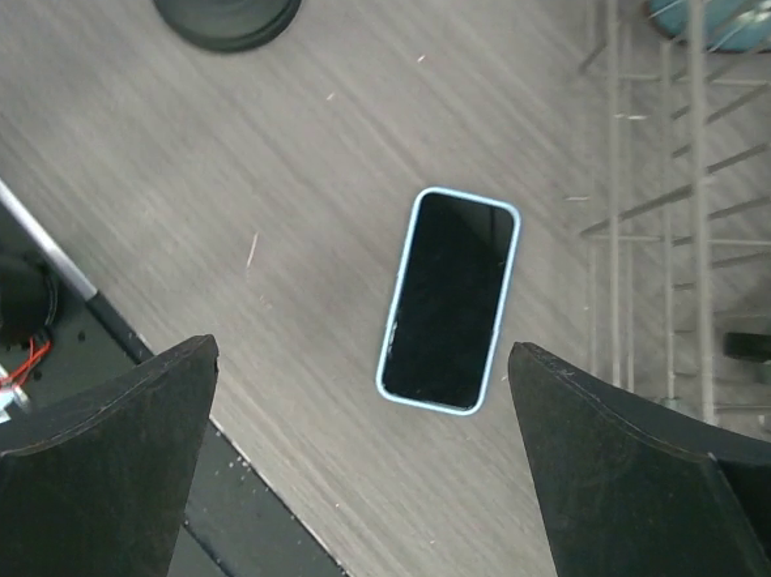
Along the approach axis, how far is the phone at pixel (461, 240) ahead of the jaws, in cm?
17.4 centimeters.
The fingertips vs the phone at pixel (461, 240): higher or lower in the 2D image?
Lower.
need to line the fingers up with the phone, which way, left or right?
Right.
